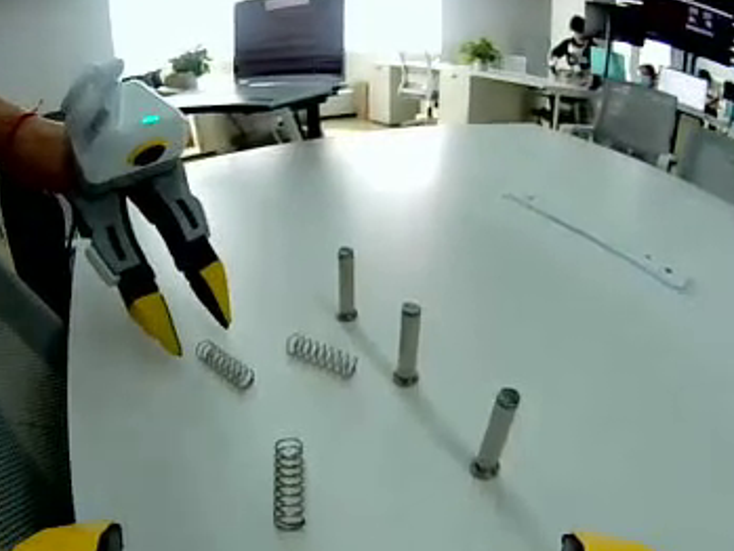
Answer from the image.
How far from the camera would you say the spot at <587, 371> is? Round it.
I'd estimate 30 centimeters.
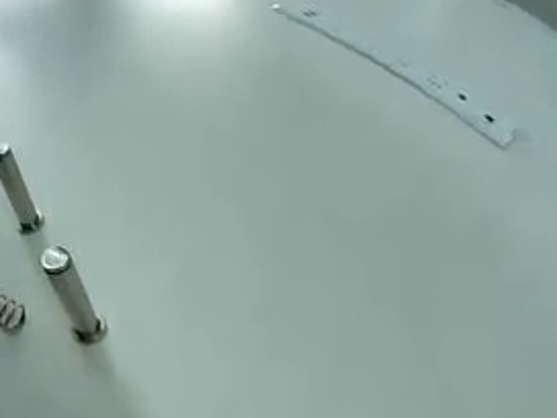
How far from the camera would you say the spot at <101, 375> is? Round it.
I'd estimate 17 centimeters.
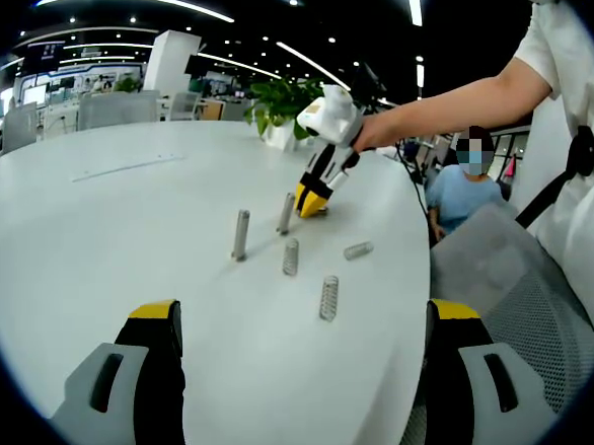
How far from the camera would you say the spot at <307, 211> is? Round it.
I'd estimate 33 centimeters.
